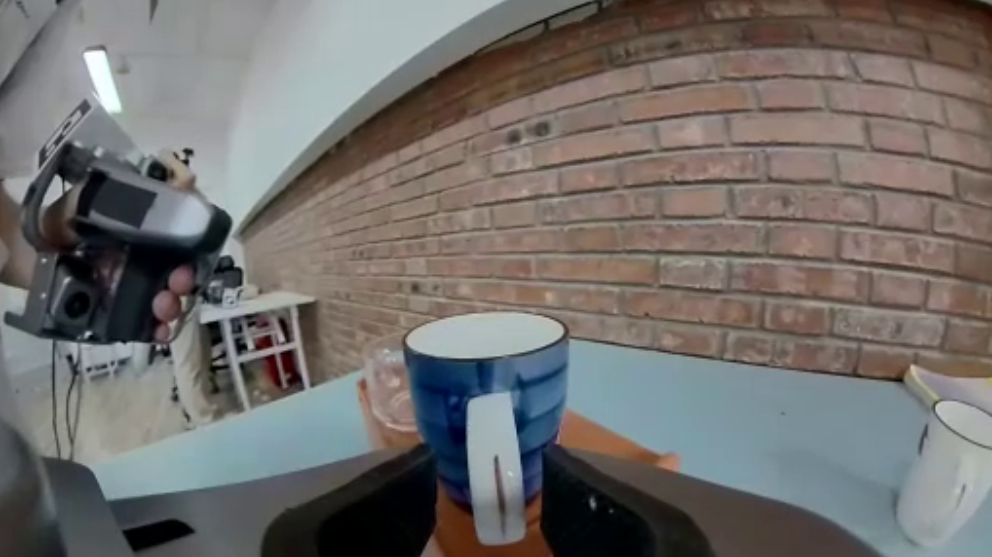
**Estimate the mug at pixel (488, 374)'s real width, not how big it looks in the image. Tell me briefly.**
Something like 58 millimetres.

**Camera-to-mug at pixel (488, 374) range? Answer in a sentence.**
Its depth is about 106 millimetres.

